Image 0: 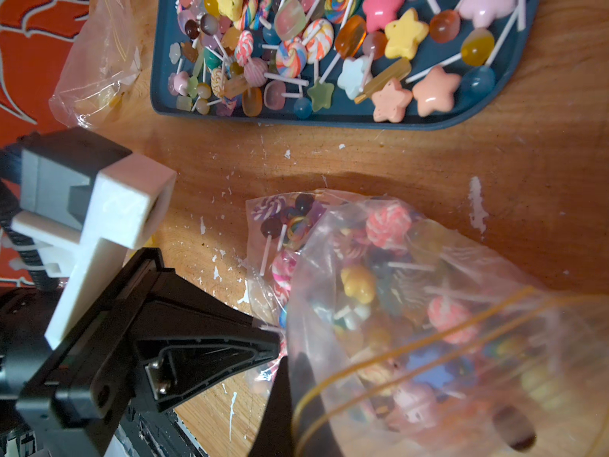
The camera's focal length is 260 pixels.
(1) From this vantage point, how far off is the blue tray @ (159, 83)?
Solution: 0.326m
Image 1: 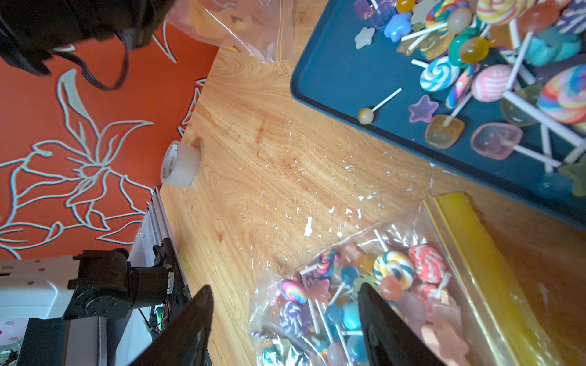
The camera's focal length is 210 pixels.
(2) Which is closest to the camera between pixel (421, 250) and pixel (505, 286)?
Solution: pixel (505, 286)
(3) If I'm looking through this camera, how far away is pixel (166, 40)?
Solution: 0.508m
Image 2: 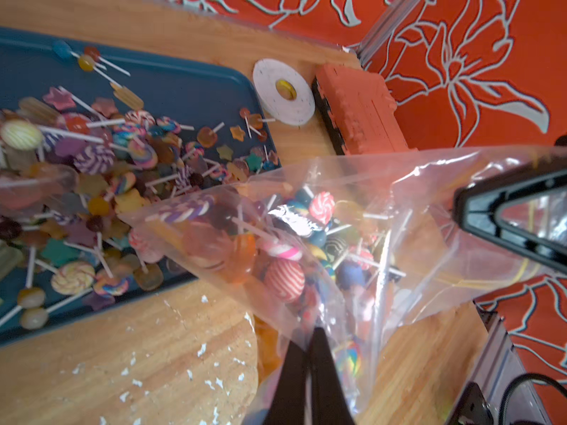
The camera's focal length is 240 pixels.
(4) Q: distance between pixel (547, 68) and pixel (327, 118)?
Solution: 0.412m
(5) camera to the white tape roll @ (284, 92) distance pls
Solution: 0.425m
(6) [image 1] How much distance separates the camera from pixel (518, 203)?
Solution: 0.128m
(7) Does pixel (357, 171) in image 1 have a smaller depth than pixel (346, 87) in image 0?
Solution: no
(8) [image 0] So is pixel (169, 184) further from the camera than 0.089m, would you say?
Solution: yes
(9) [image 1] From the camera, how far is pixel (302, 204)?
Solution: 0.240m
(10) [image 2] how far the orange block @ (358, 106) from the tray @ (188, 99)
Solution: 0.288m
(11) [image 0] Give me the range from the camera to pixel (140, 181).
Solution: 0.109m
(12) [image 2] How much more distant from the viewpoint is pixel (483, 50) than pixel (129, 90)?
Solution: 0.161m
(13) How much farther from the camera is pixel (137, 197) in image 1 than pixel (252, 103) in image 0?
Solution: 0.392m
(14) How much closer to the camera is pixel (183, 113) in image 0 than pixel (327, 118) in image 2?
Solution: 0.142m
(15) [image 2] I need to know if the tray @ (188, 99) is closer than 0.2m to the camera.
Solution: no
